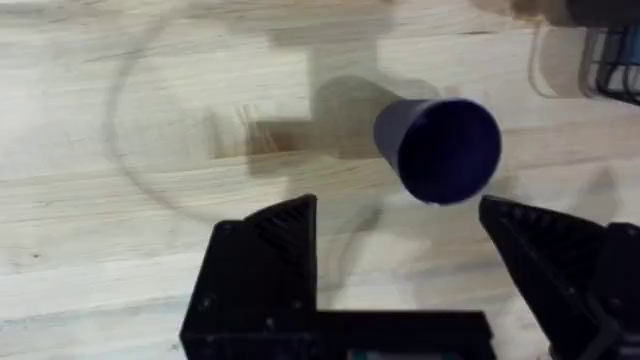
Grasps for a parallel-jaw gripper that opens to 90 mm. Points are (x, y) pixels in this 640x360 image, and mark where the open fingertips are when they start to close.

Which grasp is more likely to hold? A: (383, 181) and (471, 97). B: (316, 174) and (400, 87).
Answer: A

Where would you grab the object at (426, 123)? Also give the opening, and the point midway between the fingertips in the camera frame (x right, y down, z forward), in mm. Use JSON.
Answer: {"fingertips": [[407, 200], [464, 92]], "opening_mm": 90, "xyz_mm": [90, -27, 278]}

